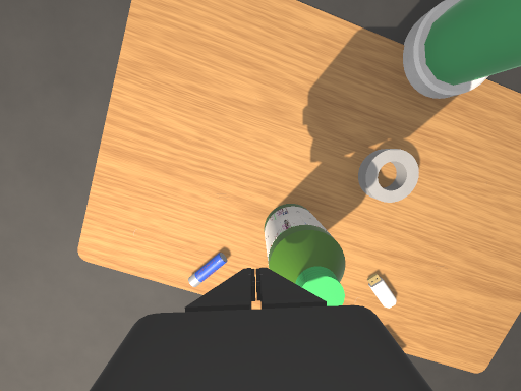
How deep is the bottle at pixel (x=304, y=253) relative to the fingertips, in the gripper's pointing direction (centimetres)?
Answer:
The bottle at pixel (x=304, y=253) is 1.6 cm ahead.
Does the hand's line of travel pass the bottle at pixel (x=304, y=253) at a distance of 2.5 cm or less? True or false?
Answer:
false
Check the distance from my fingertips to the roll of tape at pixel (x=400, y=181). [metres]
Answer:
0.205 m.
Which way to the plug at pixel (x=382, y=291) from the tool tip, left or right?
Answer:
Right, I think.
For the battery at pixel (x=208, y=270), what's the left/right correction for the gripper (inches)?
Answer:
Roughly 2.1 in to the left.
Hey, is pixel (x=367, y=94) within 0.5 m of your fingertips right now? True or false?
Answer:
true
